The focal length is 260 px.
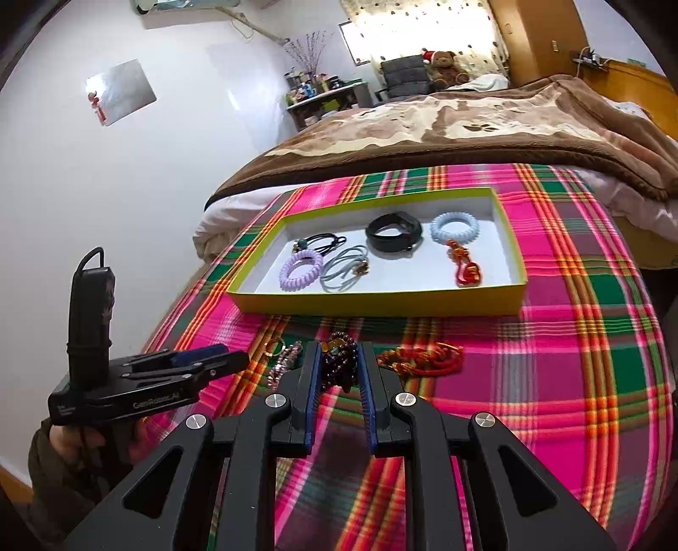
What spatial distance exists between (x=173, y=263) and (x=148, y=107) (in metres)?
1.01

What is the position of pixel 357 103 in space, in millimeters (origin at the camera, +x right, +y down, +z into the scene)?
(184, -1668, 1981)

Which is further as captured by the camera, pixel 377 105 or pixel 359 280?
pixel 377 105

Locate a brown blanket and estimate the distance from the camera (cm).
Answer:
[466, 123], 73.0 cm

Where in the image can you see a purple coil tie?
[298,271]

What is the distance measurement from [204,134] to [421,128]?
1420 mm

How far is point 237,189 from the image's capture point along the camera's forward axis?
29.80 inches

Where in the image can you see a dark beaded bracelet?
[337,360]

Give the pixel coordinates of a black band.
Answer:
(393,231)

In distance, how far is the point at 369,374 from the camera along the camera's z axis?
0.292ft

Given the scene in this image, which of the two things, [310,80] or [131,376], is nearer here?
[131,376]

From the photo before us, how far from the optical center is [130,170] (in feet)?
3.25

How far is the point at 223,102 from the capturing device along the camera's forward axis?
1.47 metres

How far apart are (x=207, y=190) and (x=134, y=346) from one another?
1.06 metres

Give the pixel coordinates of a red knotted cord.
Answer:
(423, 358)

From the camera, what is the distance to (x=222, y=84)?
140.6 centimetres

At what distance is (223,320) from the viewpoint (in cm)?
28.5

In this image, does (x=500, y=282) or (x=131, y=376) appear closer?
(x=131, y=376)

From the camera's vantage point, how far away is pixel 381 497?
0.11m

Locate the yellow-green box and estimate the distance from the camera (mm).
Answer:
[381, 303], 197 mm

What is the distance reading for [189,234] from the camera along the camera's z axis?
1.40 meters

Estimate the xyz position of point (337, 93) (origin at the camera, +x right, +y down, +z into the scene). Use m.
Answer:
(0.001, -1.850, 2.040)

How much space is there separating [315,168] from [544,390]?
0.65 meters
